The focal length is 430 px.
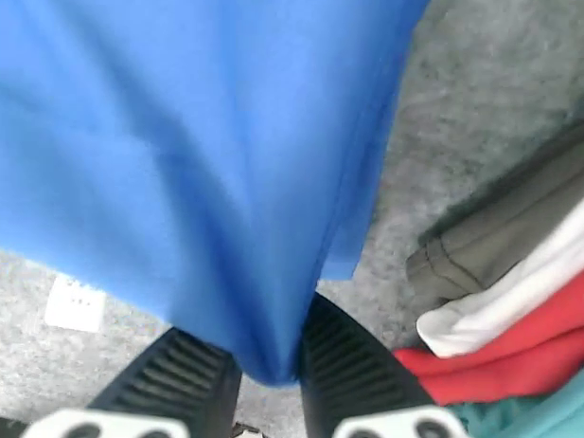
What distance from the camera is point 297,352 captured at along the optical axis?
113mm

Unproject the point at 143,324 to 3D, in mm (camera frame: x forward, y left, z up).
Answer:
(195, 67, -48)

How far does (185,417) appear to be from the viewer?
3.17 inches

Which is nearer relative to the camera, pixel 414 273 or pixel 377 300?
pixel 414 273

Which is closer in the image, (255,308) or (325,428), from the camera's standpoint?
(325,428)

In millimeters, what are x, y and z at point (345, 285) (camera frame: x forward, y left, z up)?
(170, -22, -27)

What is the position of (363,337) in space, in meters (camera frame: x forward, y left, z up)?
(0.103, -0.017, -0.029)

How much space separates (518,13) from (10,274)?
0.681 ft

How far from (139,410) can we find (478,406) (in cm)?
11.7

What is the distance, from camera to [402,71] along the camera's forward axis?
4.71 inches

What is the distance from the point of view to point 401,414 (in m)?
0.08

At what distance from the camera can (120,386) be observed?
0.279 feet

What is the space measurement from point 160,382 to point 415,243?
101 millimetres

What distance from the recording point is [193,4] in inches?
4.25

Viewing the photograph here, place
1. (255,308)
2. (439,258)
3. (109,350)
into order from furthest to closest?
1. (109,350)
2. (439,258)
3. (255,308)

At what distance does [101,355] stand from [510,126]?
20.3cm

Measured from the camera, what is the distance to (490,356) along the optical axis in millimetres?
134

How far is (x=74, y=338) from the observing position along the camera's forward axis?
206mm

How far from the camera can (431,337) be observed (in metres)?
0.15

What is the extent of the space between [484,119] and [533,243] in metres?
0.04

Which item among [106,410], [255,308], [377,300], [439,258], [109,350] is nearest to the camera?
[106,410]

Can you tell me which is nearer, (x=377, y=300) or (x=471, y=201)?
(x=471, y=201)
